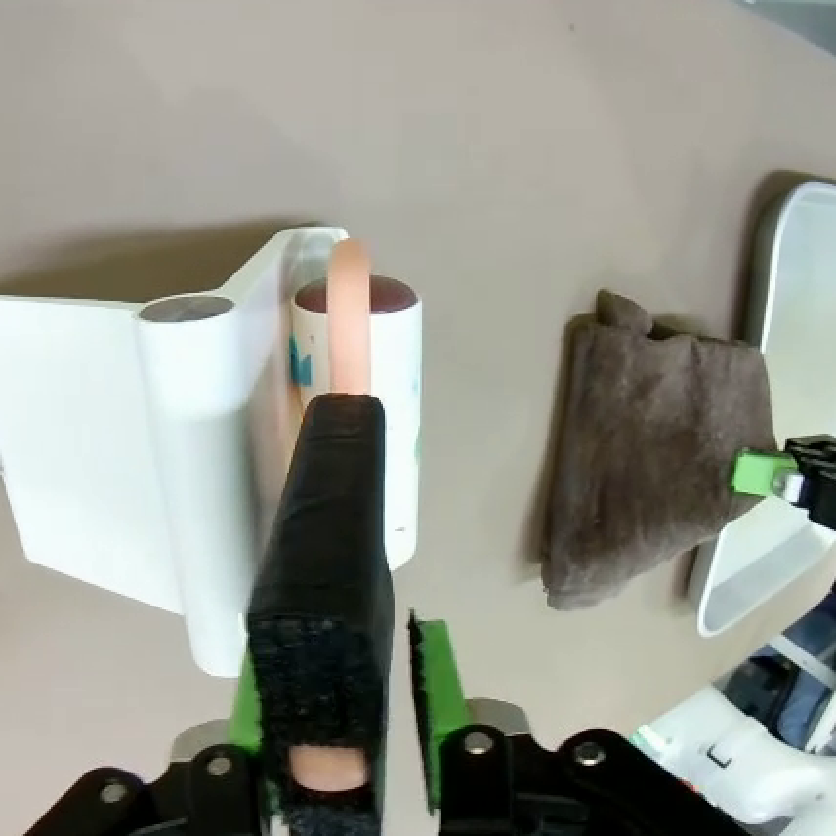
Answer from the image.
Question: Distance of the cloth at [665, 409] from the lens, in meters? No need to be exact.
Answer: 0.35 meters.

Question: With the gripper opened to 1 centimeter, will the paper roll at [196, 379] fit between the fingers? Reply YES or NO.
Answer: NO.

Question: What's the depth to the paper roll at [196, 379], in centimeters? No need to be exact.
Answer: 16 centimeters.

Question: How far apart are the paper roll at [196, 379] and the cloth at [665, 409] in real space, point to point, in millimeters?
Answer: 279 millimeters.

